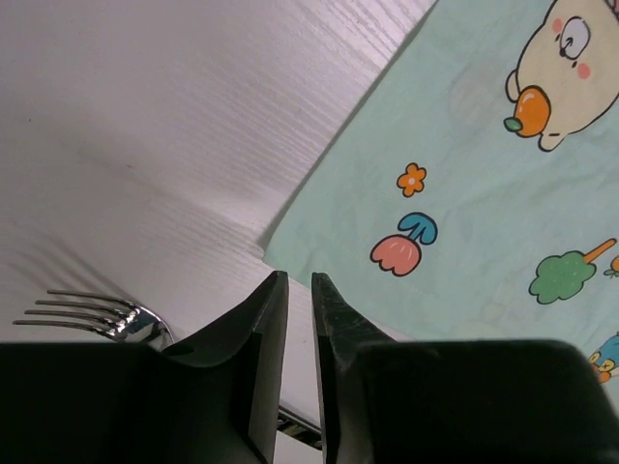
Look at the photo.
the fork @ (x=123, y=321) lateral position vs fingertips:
8.5 cm to the left.
